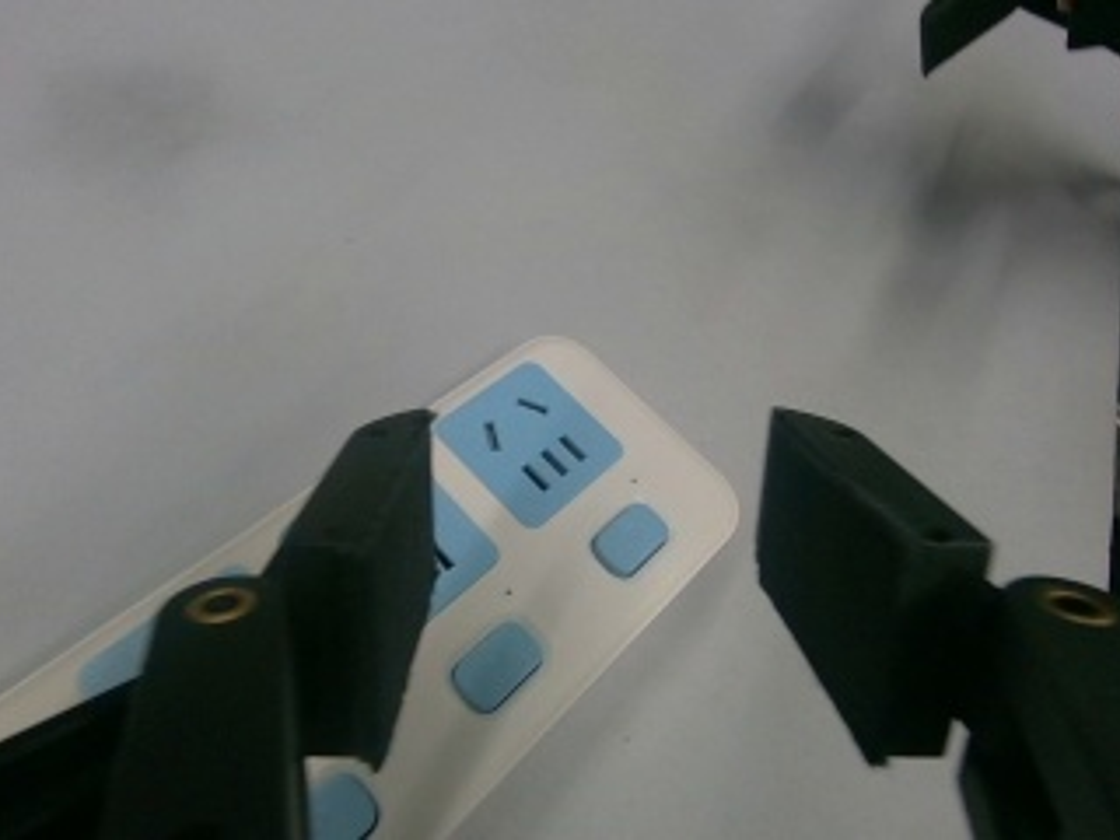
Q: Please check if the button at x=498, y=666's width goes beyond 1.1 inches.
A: no
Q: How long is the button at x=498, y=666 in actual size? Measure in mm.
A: 18 millimeters or so.
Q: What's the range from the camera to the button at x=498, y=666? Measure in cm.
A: Its depth is about 15.3 centimeters.
